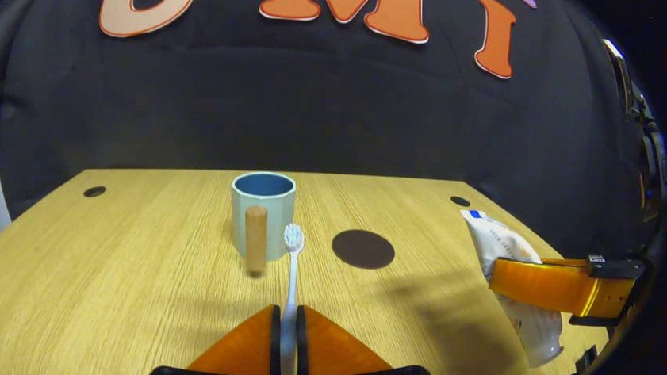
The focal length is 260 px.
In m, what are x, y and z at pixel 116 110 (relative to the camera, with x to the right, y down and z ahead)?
(-0.509, -0.227, 0.420)

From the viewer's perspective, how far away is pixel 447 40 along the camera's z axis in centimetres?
48.4

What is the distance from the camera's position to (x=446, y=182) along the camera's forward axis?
2.337 feet

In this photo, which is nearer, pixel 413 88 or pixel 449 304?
pixel 449 304

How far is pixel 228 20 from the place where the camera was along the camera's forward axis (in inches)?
15.13

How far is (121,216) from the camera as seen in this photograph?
0.336 metres

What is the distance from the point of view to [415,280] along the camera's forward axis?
0.316m

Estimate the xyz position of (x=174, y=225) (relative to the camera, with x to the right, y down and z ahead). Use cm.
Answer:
(-25.7, 7.0, 35.1)

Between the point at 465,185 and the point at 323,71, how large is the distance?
55.0 cm

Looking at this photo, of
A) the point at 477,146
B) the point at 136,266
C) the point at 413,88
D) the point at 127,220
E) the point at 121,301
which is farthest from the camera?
the point at 477,146

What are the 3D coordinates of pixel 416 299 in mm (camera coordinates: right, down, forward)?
(112, 156, 281)

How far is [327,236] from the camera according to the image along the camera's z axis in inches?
15.39

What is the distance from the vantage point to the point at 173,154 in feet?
1.714

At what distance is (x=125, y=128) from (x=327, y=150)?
1.685 feet

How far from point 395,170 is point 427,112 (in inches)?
7.67

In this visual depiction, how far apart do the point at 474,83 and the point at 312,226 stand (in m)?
0.601

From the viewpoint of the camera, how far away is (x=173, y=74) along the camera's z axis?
0.422 meters

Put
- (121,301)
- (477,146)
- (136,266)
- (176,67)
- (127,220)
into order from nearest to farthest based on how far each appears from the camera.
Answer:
(121,301) → (136,266) → (127,220) → (176,67) → (477,146)

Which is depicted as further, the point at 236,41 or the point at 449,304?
the point at 236,41

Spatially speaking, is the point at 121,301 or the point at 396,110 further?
the point at 396,110

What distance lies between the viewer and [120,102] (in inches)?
16.30

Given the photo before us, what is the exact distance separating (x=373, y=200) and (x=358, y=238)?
16.0cm

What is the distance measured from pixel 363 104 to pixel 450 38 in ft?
1.063
